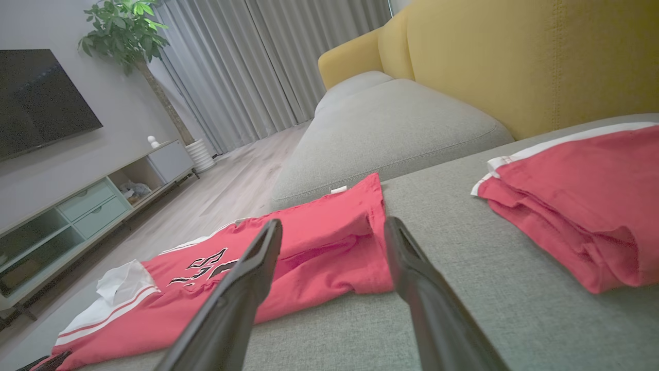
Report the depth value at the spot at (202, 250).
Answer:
38.6 centimetres.
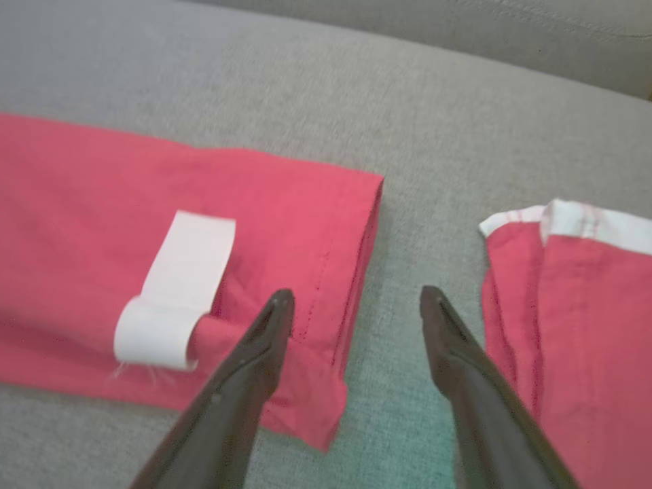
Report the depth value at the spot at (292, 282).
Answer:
12.5 centimetres.
